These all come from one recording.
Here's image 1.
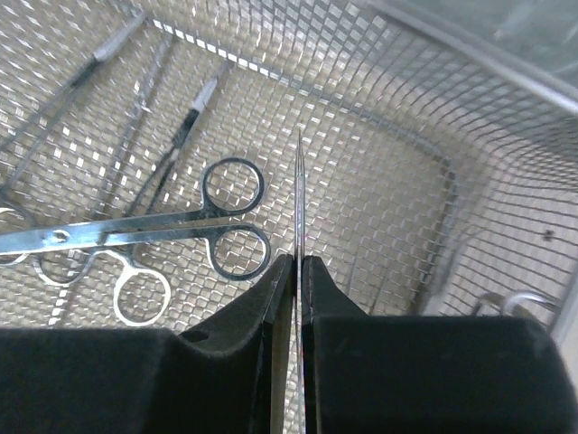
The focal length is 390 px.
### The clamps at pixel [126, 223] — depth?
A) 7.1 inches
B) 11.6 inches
A) 7.1 inches

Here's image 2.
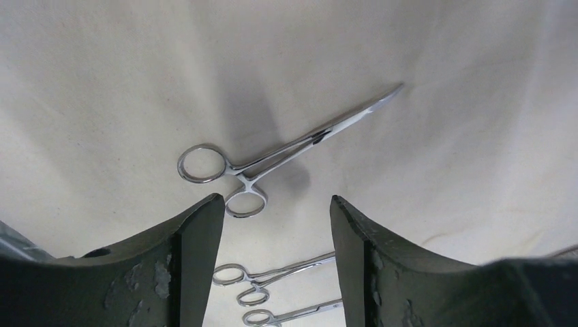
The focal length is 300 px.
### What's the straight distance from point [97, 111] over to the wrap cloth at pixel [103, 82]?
0.6 inches.

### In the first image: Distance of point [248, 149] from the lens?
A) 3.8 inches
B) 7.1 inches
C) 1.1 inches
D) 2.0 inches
B) 7.1 inches

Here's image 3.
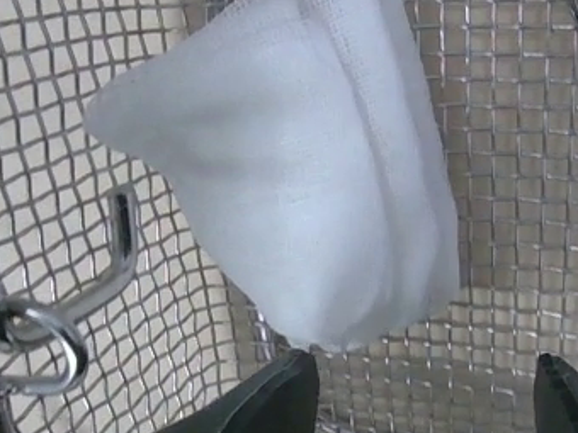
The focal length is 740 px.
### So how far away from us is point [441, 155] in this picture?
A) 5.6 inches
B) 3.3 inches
A) 5.6 inches

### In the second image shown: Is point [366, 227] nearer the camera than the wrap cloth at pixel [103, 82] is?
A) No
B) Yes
B) Yes

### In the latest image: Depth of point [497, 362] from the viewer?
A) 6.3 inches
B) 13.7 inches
A) 6.3 inches

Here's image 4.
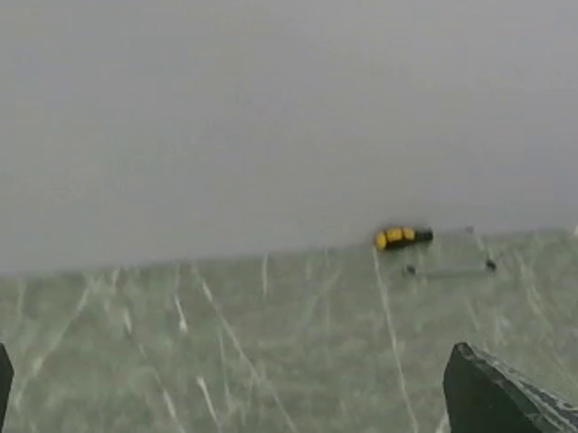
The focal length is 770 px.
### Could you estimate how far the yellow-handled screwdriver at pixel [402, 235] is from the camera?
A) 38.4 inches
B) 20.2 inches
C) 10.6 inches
A) 38.4 inches

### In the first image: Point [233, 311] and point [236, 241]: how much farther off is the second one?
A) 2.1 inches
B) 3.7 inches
B) 3.7 inches

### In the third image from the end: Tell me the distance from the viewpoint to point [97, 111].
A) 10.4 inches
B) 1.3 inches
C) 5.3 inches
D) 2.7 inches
C) 5.3 inches

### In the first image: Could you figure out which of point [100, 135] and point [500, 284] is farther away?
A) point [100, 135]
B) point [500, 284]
A) point [100, 135]

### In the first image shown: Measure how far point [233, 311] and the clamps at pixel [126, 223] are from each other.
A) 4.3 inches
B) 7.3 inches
A) 4.3 inches

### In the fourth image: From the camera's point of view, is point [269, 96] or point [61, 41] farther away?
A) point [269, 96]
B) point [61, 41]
A) point [269, 96]

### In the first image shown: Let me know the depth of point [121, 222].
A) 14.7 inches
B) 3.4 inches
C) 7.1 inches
C) 7.1 inches

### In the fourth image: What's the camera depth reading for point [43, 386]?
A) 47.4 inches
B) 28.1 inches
B) 28.1 inches

